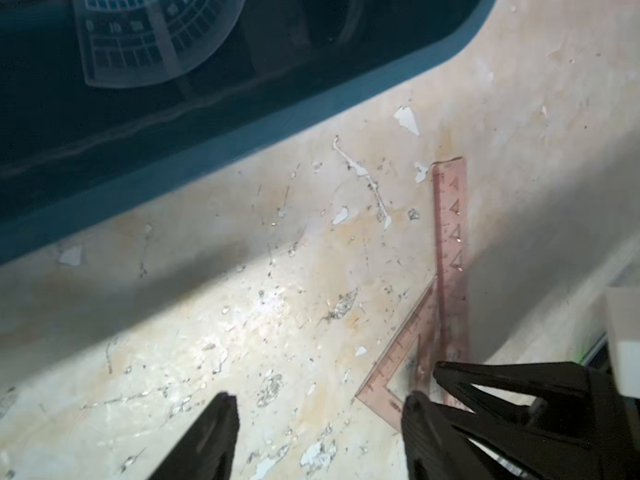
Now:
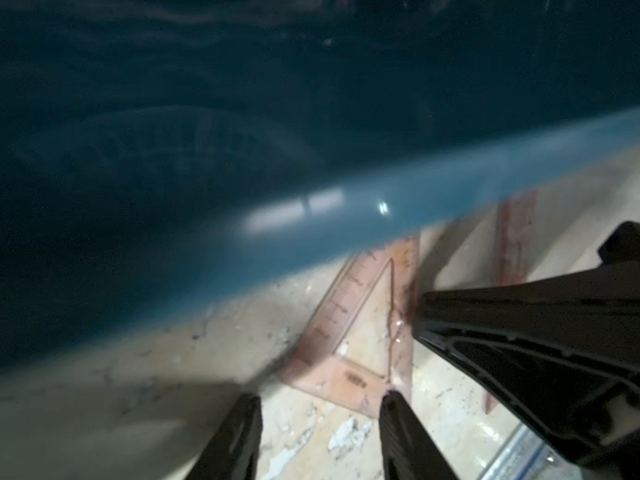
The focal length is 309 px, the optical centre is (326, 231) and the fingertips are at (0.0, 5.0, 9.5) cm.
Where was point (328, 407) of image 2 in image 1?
[301, 430]
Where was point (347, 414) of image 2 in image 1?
[316, 438]
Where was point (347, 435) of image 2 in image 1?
[316, 455]
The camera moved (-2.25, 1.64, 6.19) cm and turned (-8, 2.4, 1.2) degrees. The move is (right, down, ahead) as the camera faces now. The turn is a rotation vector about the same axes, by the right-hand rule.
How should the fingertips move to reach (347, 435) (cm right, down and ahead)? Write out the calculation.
Match in image 1: (316, 455)
Lens distortion: small
With the camera's turn undone = (316, 455) rotated by (8, -2.4, -1.2) degrees = (308, 395)
Shift in y = 395 - 435 = -40 px
Pixels from centre = 395 - 231 = 164 px
Depth = (focal length * move down - pixels from centre * move ahead) / shift = (309 * 1.64 - 164 * 6.19) / (-40) = (506.76 - 1015.16) / (-40) = -508.4 / (-40) = 12.7 cm
Right of the camera: about 0.9 cm
Down from the camera: about 7.8 cm
Offset = (right, down, depth) - fingertips = (0.9, 7.8, 12.7) - (0.0, 5.0, 9.5) = (0.9, 2.8, 3.2) cm
Between the fingers? no
